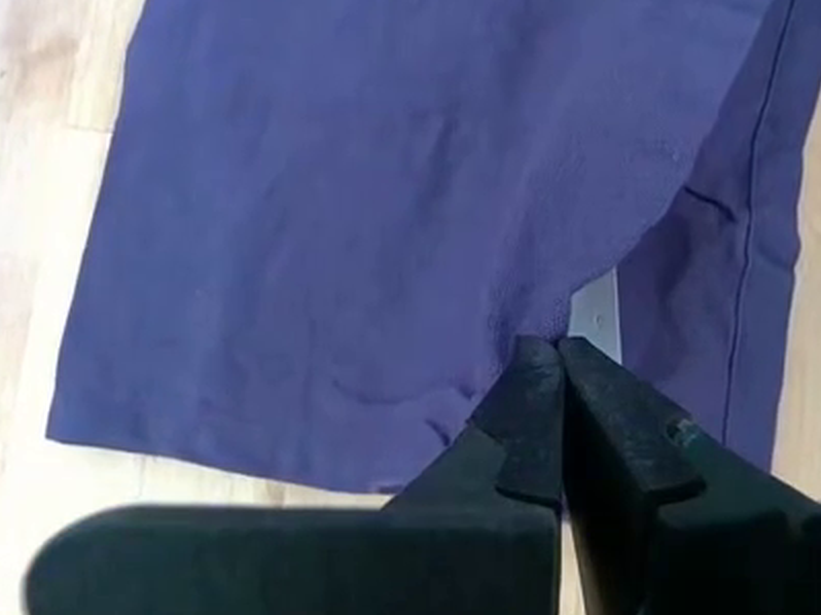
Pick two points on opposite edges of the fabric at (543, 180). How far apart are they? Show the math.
Real span: about 22.0 cm
Edge pixels: (123, 111), (793, 221)
Span in the image = sqrt((793 - 123)^2 + (221 - 111)^2) = 679 px
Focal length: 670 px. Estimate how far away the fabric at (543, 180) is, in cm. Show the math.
Distance from the camera = focal length * real span / span in the image = 670 * 22.0 / 679 = 21.7 cm
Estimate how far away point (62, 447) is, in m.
0.215
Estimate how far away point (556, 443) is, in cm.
7.0
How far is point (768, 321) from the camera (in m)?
0.201
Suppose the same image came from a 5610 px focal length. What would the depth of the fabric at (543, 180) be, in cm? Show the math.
Distance from the camera = focal length * real span / span in the image = 5610 * 22.0 / 679 = 181.8 cm
